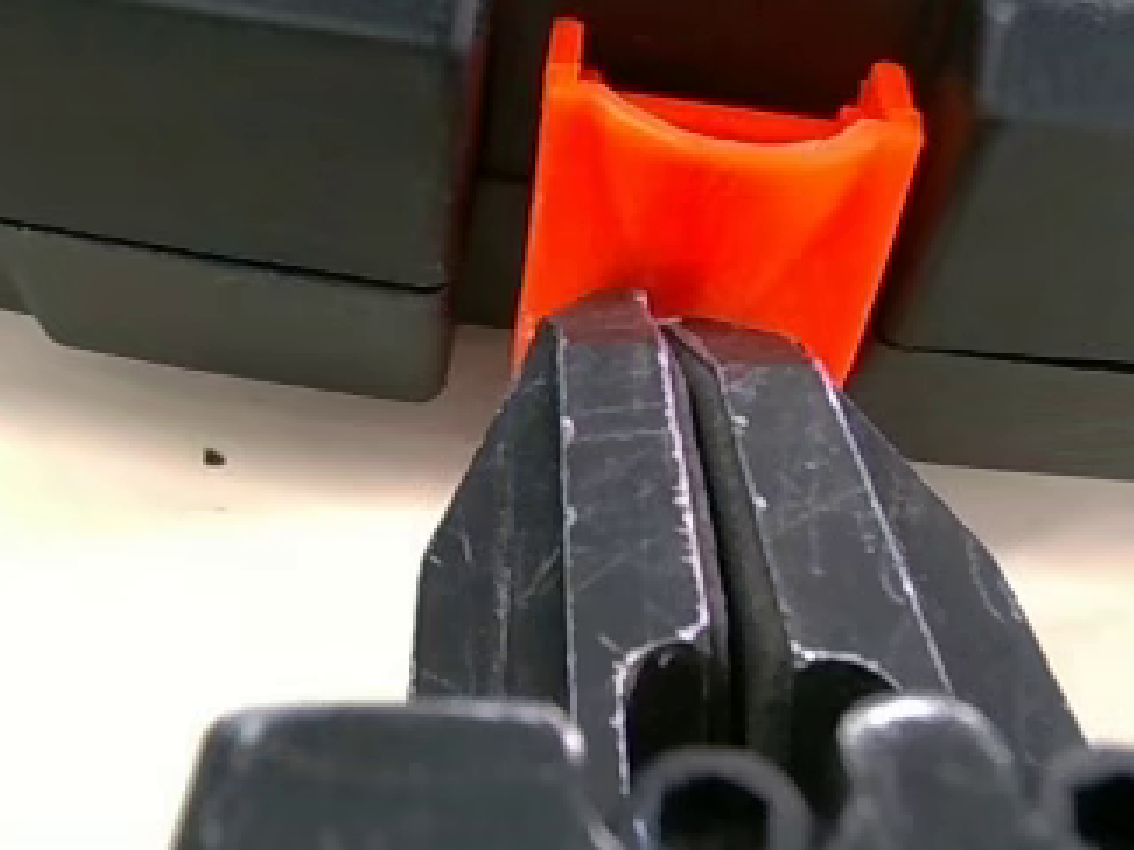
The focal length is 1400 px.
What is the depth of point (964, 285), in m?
0.106
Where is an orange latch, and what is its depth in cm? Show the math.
Position in the image: (754, 218)
Endpoints: (536, 189), (895, 229)
Size in pixels = sqrt((895 - 536)^2 + (229 - 189)^2) = 361 px
Physical size: about 2.5 cm
Distance = focal length * physical size / size in pixels = 1400 * 2.5 / 361 = 9.7 cm
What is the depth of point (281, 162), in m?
0.103
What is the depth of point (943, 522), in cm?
7.0
